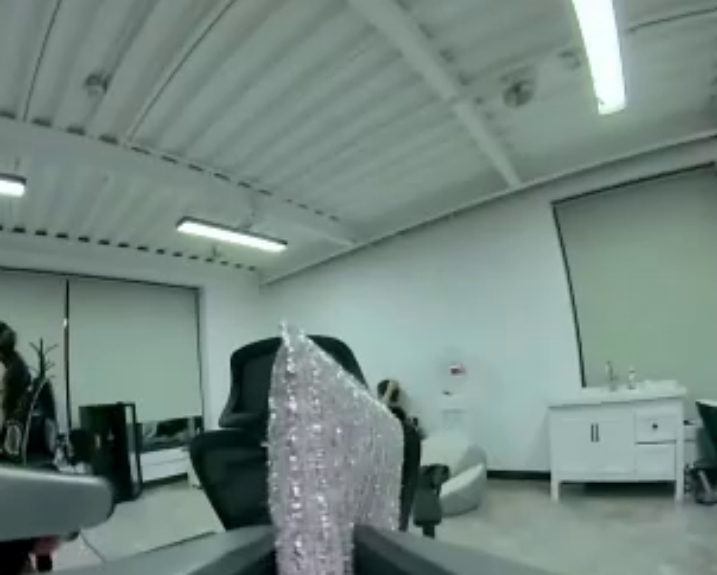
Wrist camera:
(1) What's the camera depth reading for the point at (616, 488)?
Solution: 216 centimetres
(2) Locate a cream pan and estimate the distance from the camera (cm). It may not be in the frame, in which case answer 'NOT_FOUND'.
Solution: NOT_FOUND
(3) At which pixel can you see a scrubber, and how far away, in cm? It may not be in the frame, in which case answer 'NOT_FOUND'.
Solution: (316, 538), 7 centimetres
